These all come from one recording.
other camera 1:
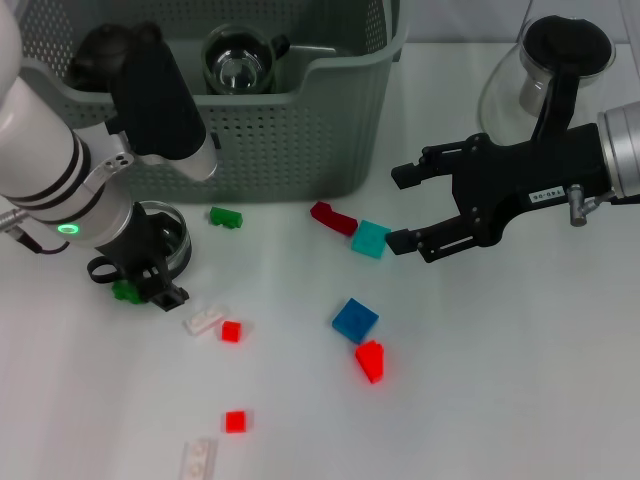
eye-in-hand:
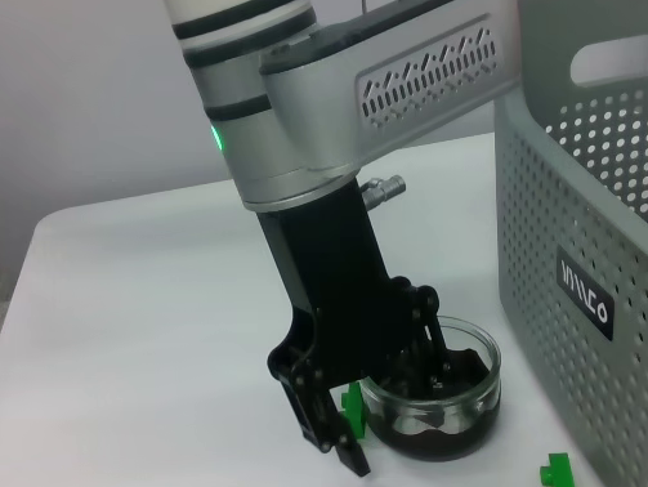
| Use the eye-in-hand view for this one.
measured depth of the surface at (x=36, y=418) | 0.479 m |
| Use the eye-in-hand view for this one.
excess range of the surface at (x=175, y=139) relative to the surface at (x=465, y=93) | 0.420 m |
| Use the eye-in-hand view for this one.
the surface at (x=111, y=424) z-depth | 0.465 m |
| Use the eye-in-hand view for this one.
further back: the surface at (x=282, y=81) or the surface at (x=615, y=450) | The surface at (x=615, y=450) |
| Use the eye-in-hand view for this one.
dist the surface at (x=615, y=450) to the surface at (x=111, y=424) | 0.282 m |
